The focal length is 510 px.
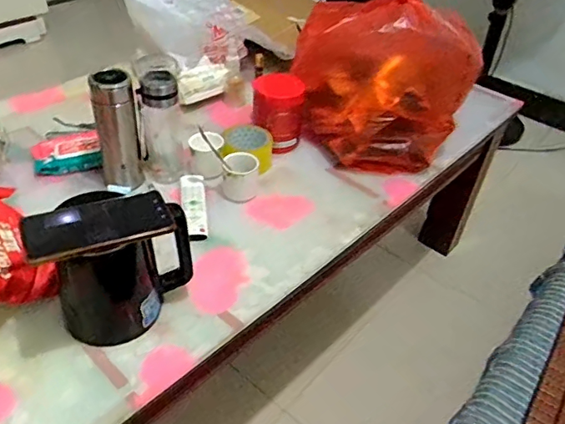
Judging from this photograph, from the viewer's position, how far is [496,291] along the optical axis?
145.9 centimetres

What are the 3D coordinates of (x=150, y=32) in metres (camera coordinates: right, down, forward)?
(-0.314, -0.428, 1.199)

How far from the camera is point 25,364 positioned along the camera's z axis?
24.87 inches

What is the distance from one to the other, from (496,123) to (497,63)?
48.44 inches

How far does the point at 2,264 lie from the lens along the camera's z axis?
628mm

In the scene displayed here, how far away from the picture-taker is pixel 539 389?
2.419 ft

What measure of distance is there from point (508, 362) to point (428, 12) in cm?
61.5

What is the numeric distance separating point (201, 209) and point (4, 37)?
2128 millimetres

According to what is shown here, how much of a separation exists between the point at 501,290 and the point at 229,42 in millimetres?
1011

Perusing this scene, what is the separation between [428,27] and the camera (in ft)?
3.095

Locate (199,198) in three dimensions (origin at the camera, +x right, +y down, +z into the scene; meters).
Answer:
(-0.147, -0.025, 0.900)

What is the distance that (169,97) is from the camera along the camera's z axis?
86.3 cm

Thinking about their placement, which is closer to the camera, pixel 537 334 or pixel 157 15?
pixel 537 334

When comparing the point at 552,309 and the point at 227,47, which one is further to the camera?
the point at 227,47

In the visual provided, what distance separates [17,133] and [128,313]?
565 mm

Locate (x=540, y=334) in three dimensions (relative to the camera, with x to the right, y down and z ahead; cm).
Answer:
(41.7, 19.8, 82.6)

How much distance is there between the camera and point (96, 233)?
1.905 ft

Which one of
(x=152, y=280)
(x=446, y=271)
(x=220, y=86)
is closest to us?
(x=152, y=280)

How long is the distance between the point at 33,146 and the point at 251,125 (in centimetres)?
42.9

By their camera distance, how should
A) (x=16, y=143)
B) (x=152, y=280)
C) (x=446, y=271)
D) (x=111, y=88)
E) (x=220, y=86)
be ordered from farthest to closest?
(x=446, y=271) → (x=220, y=86) → (x=16, y=143) → (x=111, y=88) → (x=152, y=280)

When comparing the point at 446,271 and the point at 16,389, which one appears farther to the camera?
the point at 446,271

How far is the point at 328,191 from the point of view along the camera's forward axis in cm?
96.3

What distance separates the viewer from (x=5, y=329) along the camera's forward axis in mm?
665
